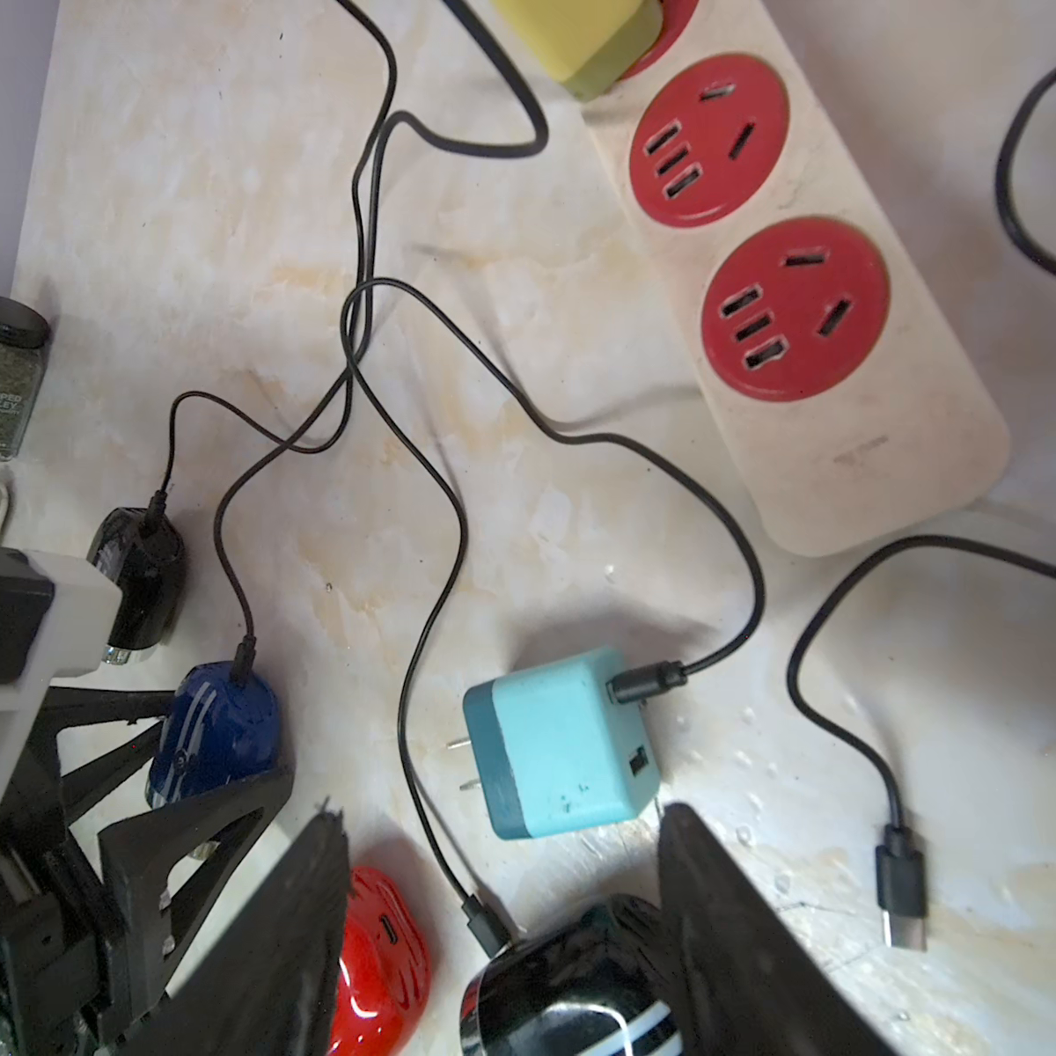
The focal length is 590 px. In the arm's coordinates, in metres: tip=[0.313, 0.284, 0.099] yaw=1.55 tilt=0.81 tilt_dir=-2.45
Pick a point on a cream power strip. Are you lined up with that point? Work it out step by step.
Cream power strip: at (858, 429)
Where the gripper would land, going straight down: (680, 733)
Error right in the picture ≈ 0.049 m
Error up in the picture ≈ 0.069 m
Picture right, in the arm's axes = (cos(yaw), sin(yaw)) = (cos(1.55), sin(1.55)) = (0.021, 1.000)
Picture up, in the arm's axes = (-sin(yaw), cos(yaw)) = (-1.000, 0.021)
Move = error right · picture right + error up · picture up = 0.049 · (0.021, 1.000) + 0.069 · (-1.000, 0.021) = (-0.068, 0.050) m
New position = tip + move = (0.313, 0.284) + (-0.068, 0.050) = (0.245, 0.334) m
Length of the move = √((-0.068)² + 0.050²) = 0.084 m
Lined up (within 0.02 m)? 0.084 ≥ 0.02, so no
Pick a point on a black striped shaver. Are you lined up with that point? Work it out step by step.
Black striped shaver: at (569, 991)
Where the gripper would land, going straight down: (680, 733)
Error right in the picture ≈ -0.022 m
Error up in the picture ≈ -0.057 m
Picture right, in the arm's axes = (cos(yaw), sin(yaw)) = (cos(1.55), sin(1.55)) = (0.021, 1.000)
Picture up, in the arm's axes = (-sin(yaw), cos(yaw)) = (-1.000, 0.021)
Move = error right · picture right + error up · picture up = -0.022 · (0.021, 1.000) + (-0.057) · (-1.000, 0.021) = (0.057, -0.023) m
New position = tip + move = (0.313, 0.284) + (0.057, -0.023) = (0.370, 0.261) m
Length of the move = √(0.057² + (-0.023)²) = 0.061 m
Lined up (within 0.02 m)? 0.061 ≥ 0.02, so no
